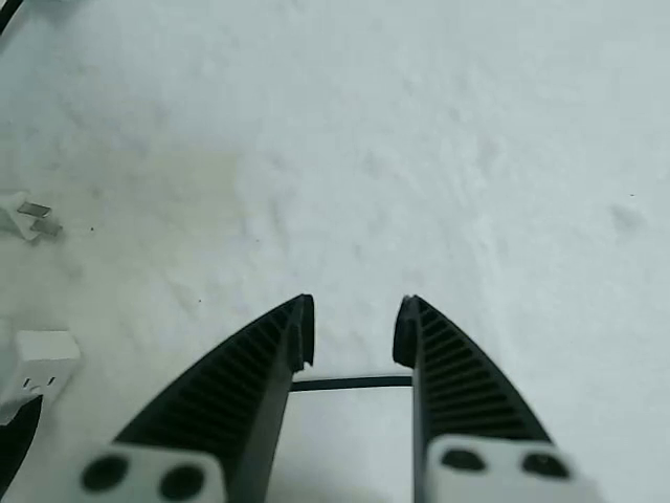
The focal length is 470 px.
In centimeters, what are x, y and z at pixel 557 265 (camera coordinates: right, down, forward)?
(11.0, 1.0, 22.9)

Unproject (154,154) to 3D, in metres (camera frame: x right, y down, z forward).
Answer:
(-0.086, -0.044, 0.234)

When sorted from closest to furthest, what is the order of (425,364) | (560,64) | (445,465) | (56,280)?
1. (445,465)
2. (425,364)
3. (560,64)
4. (56,280)

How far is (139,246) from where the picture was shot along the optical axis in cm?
24.7

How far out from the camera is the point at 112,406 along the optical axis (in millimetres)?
277

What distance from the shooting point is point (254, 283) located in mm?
247

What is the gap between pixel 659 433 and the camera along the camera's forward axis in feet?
0.800

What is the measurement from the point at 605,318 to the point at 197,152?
21.5cm

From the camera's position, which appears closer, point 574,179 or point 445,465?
point 445,465

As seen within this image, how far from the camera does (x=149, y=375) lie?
26.9 cm

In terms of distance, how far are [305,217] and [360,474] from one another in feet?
0.495

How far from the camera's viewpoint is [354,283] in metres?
0.242

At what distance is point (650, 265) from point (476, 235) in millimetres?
81

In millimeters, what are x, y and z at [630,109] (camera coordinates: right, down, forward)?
(132, -59, 208)

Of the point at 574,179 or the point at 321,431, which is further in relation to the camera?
the point at 321,431

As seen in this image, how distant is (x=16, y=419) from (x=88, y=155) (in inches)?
5.84

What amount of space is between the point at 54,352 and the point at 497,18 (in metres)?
0.274

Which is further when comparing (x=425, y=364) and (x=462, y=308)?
(x=462, y=308)

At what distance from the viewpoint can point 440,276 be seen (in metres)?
0.237

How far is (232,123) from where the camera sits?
0.228m

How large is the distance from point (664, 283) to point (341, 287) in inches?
6.01

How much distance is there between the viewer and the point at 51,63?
0.227 metres

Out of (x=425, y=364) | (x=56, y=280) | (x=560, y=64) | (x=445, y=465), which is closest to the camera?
(x=445, y=465)
